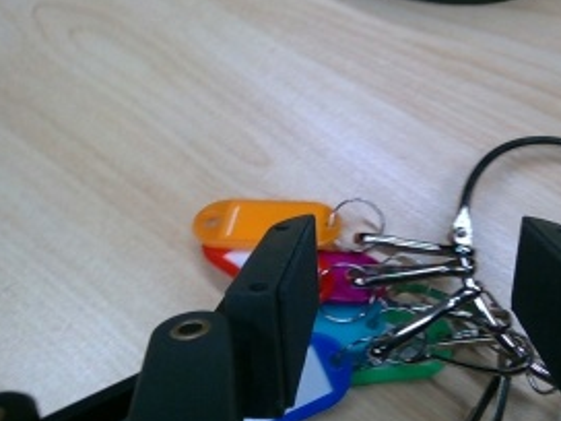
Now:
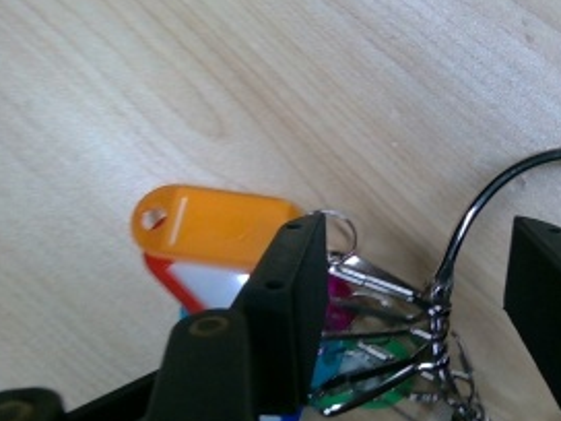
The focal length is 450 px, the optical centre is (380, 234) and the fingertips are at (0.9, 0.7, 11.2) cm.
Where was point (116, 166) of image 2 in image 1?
[180, 193]
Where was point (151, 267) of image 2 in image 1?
[208, 256]
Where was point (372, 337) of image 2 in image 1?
[413, 280]
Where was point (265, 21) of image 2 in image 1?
[297, 90]
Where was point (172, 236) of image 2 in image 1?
[227, 231]
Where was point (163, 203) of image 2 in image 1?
[219, 211]
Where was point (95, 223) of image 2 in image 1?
[158, 239]
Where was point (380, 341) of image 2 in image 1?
[420, 286]
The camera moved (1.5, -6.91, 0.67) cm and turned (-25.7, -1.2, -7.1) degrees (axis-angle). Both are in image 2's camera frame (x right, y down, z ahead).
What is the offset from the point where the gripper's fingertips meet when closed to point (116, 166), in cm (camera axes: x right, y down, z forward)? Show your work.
Same point in image 1: (180, 193)
Lens distortion: small
With the camera's turn undone = (180, 193) rotated by (25.7, 1.2, 7.1) degrees = (179, -64)
Disparity in y = -64 − 166 = -230 px
Pixels from centre = -64 − 234 = -298 px
Depth = (focal length × move down − pixels from centre × move ahead) / disparity = (450 × (-6.91) − (-298) × 0.67) / (-230) = (-3109.5 − (-199.66)) / (-230) = -2909.84 / (-230) = 12.7 cm
Right of the camera = (x − centre x) × depth / focal length = (116 − 380) × 12.7 / 450 = -7.5 cm
Down from the camera = (y − centre y) × depth / focal length = (166 − 234) × 12.7 / 450 = -1.9 cm
From the fingertips = (right, down, depth) − fingertips = (-7.5, -1.9, 12.7) − (0.9, 0.7, 11.2) = (-8.4, -2.6, 1.5) cm
Would closing now pinch that exact spot? no
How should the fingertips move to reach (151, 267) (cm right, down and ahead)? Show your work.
Same point in image 1: (208, 256)
Lens distortion: small
With the camera's turn undone = (208, 256) rotated by (25.7, 1.2, 7.1) degrees = (215, 21)
Disparity in y = 21 − 267 = -246 px
Pixels from centre = 21 − 234 = -213 px
Depth = (focal length × move down − pixels from centre × move ahead) / disparity = (450 × (-6.91) − (-213) × 0.67) / (-246) = (-3109.5 − (-142.71)) / (-246) = -2966.79 / (-246) = 12.1 cm
Right of the camera = (x − centre x) × depth / focal length = (151 − 380) × 12.1 / 450 = -6.2 cm
Down from the camera = (y − centre y) × depth / focal length = (267 − 234) × 12.1 / 450 = 0.9 cm
From the fingertips = (right, down, depth) − fingertips = (-6.2, 0.9, 12.1) − (0.9, 0.7, 11.2) = (-7.1, 0.2, 0.9) cm
Would closing now pinch that exact spot? no
